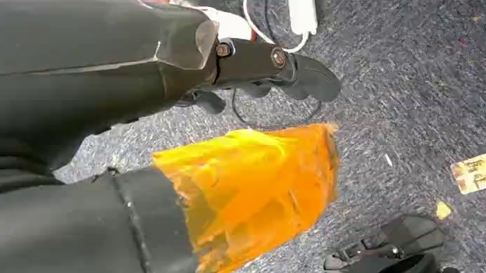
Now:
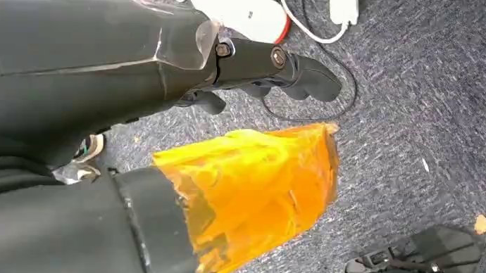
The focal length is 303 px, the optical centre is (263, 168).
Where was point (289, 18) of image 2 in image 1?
[254, 32]
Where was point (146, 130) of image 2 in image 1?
[124, 147]
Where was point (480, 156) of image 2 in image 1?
[435, 148]
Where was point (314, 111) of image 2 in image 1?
[284, 117]
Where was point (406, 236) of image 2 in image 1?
[376, 228]
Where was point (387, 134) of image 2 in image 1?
[352, 134]
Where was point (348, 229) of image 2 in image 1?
[323, 226]
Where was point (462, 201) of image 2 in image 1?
[423, 190]
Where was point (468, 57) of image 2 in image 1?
[417, 58]
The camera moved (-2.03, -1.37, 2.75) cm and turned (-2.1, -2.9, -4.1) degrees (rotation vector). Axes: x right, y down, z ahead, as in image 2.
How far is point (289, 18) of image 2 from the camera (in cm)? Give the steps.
Match in image 1: (254, 32)
Lens distortion: small
Corrected for the turn = (254, 32) rotated by (2.1, 2.9, 4.1) degrees = (280, 19)
Shift in x = 280 - 289 = -9 px, too small to triangulate
Depth by eye ≈ 69.7 cm
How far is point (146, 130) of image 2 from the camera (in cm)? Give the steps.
Match in image 1: (124, 147)
Lens distortion: small
Corrected for the turn = (124, 147) rotated by (2.1, 2.9, 4.1) degrees = (144, 127)
Shift in y = 127 - 130 = -3 px, too small to triangulate
Depth by eye ≈ 95.9 cm
